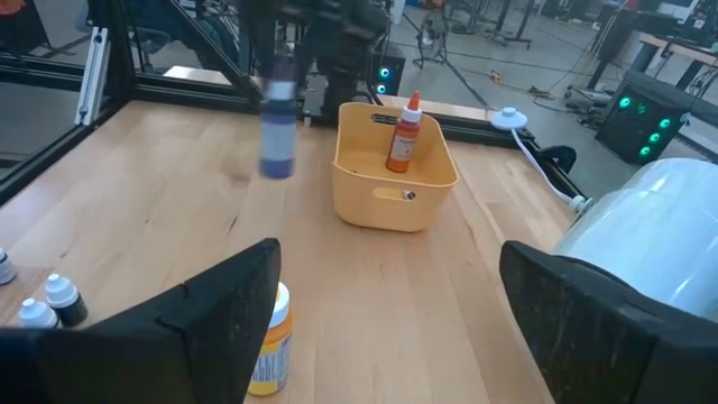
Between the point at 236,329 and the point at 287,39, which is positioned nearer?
the point at 236,329

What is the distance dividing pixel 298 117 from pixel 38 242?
39.1 centimetres

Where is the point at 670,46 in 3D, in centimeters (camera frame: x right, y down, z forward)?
(237.4, -116.6, 275.4)

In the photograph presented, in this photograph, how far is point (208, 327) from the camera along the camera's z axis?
6.7 centimetres

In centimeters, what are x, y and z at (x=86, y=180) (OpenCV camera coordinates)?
(-30.8, -2.3, 41.3)

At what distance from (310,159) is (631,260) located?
1.283ft

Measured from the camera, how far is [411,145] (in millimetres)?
504

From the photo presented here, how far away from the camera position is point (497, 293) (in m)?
0.376

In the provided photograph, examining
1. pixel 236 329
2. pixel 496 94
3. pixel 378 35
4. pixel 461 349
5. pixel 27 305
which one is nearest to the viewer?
pixel 236 329

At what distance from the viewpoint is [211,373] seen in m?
0.069

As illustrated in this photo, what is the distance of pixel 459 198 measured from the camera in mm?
510

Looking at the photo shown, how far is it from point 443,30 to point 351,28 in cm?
393.0

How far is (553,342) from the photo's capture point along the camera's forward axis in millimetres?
83

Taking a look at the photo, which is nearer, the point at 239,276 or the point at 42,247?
the point at 239,276

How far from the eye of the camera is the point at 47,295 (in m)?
0.255

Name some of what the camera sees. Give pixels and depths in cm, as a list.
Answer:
- red-capped bottle (405, 134): 49.5 cm

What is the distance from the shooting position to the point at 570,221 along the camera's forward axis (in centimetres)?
50.6

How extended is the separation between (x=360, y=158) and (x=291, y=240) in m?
0.201
